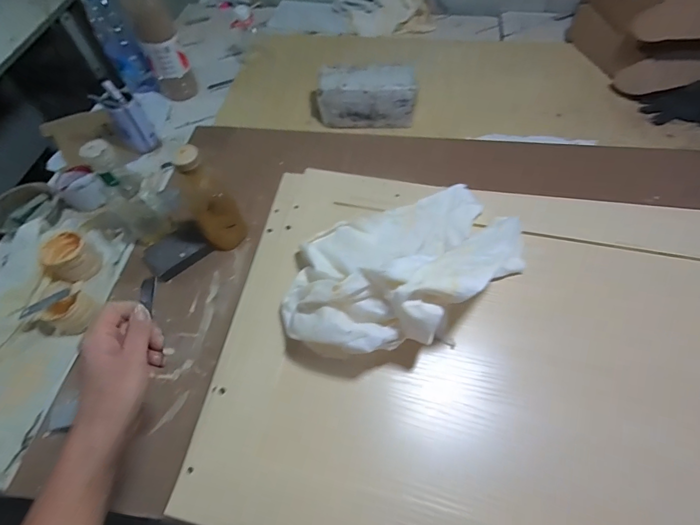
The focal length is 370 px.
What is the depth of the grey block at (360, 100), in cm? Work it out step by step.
Edges: (314, 96), (416, 96)
True size ≈ 23.0 cm
Apparent size = 416 - 314 = 102 px
Distance = focal length * true size / apparent size = 370 * 23.0 / 102 = 83.4 cm
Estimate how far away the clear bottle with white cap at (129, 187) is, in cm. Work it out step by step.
Edges: (80, 147), (167, 234)
True size ≈ 20.5 cm
Apparent size = sqrt((167 - 80)^2 + (234 - 147)^2) = 123 px
Distance = focal length * true size / apparent size = 370 * 20.5 / 123 = 61.7 cm
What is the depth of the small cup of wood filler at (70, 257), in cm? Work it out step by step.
Edges: (38, 258), (102, 258)
True size ≈ 11.3 cm
Apparent size = 102 - 38 = 64 px
Distance = focal length * true size / apparent size = 370 * 11.3 / 64 = 65.3 cm
